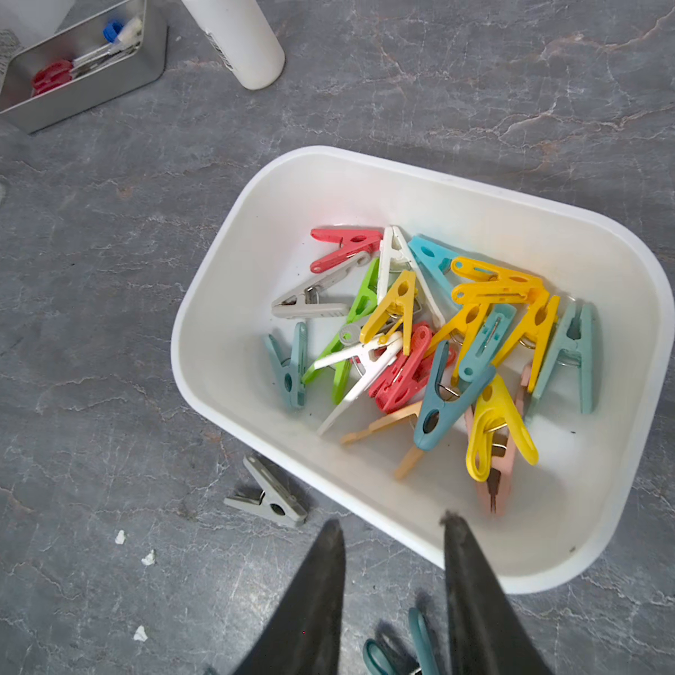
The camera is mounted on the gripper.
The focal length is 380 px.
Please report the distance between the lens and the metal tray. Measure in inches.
16.9

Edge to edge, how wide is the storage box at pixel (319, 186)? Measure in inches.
6.4

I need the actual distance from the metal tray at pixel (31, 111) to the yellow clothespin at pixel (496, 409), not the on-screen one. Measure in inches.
22.8

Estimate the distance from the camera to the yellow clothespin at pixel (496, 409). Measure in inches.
8.0

